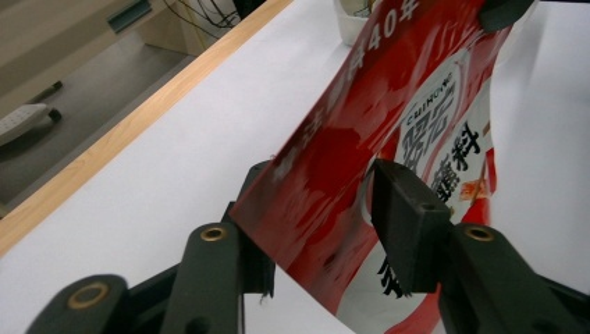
Q: What distance separates the packet seen at 388,103 from the camera? Reply in plain English.
A: 10.2 cm, roughly.
Q: From this vantage point, how far off is pixel 91,139? Reply in plain English.
A: The depth is 141.0 cm.
Q: Checking: how far is pixel 91,139 from the packet seen at 388,103? Reply in plain English.
A: About 164.5 cm apart.
Q: What's the camera's distance to pixel 301,185? Reply in plain English.
A: Approximately 7.5 cm.
Q: Report the depth difference of pixel 525,252 with respect to pixel 319,107. Reply in plain English.
A: Estimated 14.5 cm.
Q: Camera distance of pixel 91,195? Reply in plain English.
A: Estimated at 34.9 cm.
Q: Compute the depth of pixel 422,242 in camera coordinates. Reply in plain English.
A: Somewhere near 7.2 cm.
